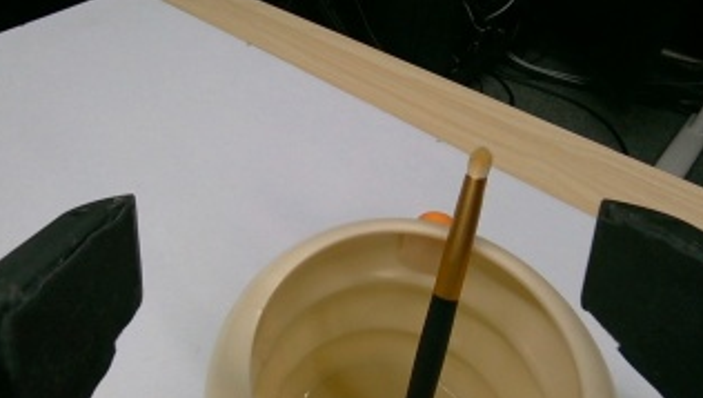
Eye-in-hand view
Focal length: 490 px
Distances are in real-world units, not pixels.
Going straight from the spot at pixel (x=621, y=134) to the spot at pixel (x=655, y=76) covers 28cm.
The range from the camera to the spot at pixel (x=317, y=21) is 140cm.
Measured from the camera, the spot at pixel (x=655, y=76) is 151cm away.
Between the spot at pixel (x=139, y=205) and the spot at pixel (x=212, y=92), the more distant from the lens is the spot at pixel (x=212, y=92).
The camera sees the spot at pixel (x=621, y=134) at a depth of 139cm.
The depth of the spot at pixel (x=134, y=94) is 36cm.
